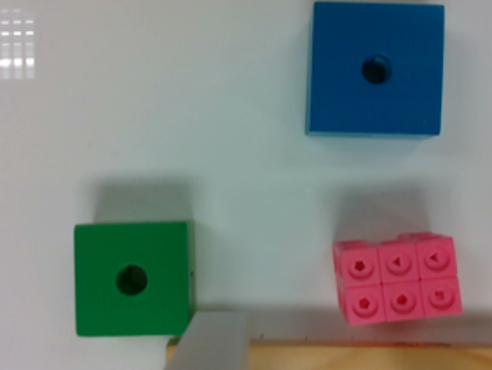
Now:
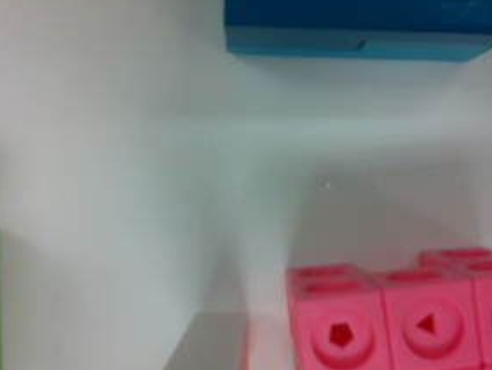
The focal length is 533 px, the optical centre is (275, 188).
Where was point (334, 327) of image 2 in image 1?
[356, 262]
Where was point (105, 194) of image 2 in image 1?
[246, 204]
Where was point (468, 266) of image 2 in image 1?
[417, 238]
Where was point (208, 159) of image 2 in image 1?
[295, 187]
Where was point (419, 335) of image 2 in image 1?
[393, 266]
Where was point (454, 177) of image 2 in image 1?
[416, 197]
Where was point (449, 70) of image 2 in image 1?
[414, 145]
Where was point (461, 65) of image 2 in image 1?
[420, 142]
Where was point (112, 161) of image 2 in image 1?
[249, 188]
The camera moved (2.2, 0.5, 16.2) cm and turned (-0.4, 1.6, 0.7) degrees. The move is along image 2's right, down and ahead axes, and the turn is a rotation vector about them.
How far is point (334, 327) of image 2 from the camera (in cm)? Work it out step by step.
In image 1: (356, 262)
Lens distortion: small
Without the rotation = (356, 262) rotated by (0.4, -1.6, -0.7) degrees = (342, 257)
Shift in y = 257 − 327 = -70 px
Pixels from centre = 257 − 188 = 69 px
Depth = (focal length × move down − pixels from centre × move ahead) ÷ shift = (533 × 0.5 − 69 × 16.2) ÷ (-70) = (266.5 − 1117.8) ÷ (-70) = -851.3 ÷ (-70) = 12.2 cm
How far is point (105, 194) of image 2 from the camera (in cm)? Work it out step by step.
In image 1: (246, 204)
Lens distortion: small
Without the rotation = (246, 204) rotated by (0.4, -1.6, -0.7) degrees = (231, 201)
Shift in x = 231 − 105 = 126 px
Pixels from centre = 231 − 275 = -44 px
Depth = (focal length × move right − pixels from centre × move ahead) ÷ shift = (533 × 2.2 − (-44) × 16.2) ÷ 126 = (1172.6 − (-712.8)) ÷ 126 = 1885.4 ÷ 126 = 15.0 cm
